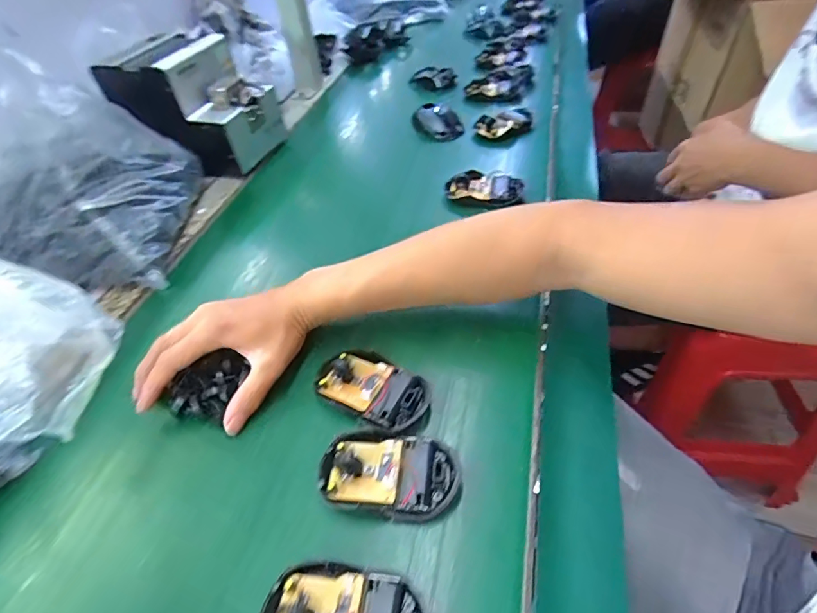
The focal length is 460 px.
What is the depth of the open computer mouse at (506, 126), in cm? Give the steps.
Edge pixels: (474, 132), (532, 117)
True span ≈ 8.6 cm
Apparent span = √((532 - 474)² + (132 - 117)²) = 60 px
Depth = focal length × true span / apparent span = 460 × 8.6 / 60 = 65.9 cm
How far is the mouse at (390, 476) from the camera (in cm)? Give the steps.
Edge pixels: (319, 465), (462, 487)
True span ≈ 10.1 cm
Apparent span = √((462 - 319)² + (487 - 465)²) = 145 px
Depth = focal length × true span / apparent span = 460 × 10.1 / 145 = 32.0 cm
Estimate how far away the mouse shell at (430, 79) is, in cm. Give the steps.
Edge pixels: (410, 79), (456, 79)
True span ≈ 8.2 cm
Apparent span = 456 - 410 = 46 px
Depth = focal length × true span / apparent span = 460 × 8.2 / 46 = 82.0 cm
